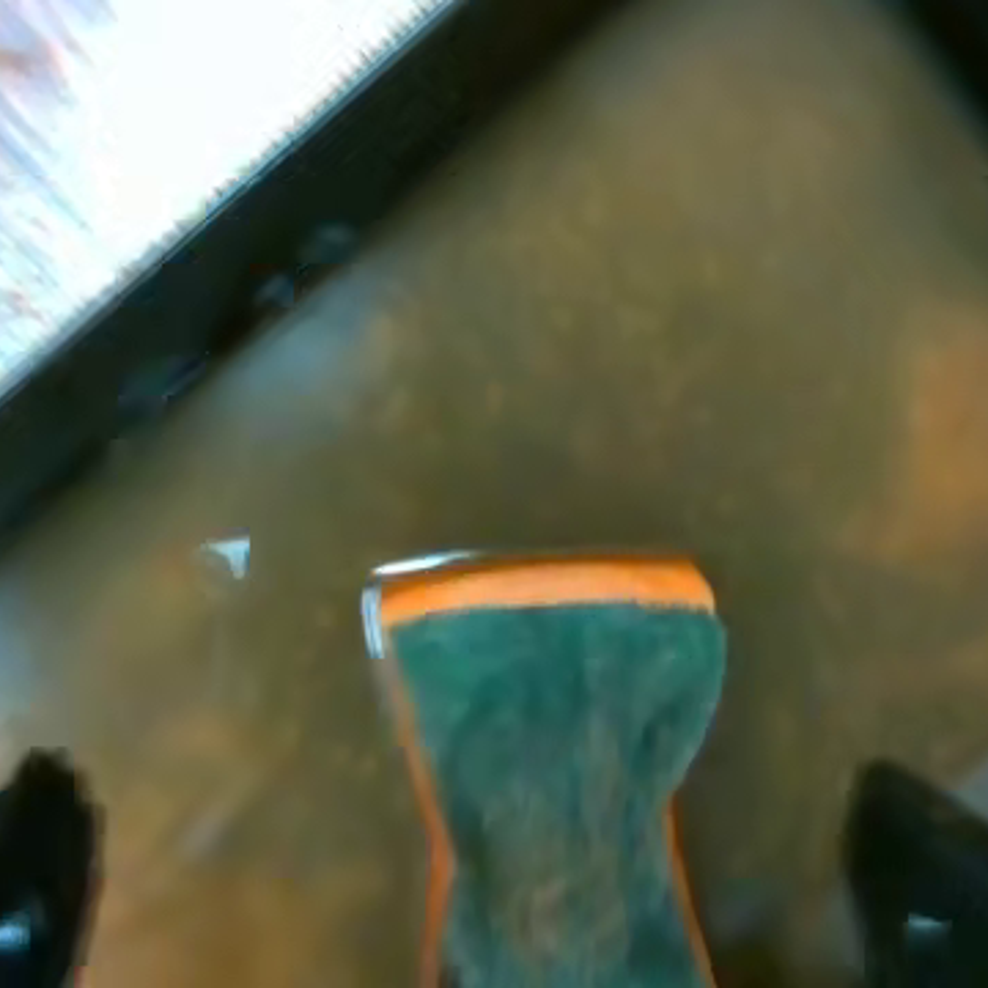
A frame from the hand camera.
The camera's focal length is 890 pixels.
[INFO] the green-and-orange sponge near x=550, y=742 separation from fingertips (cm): 3.8
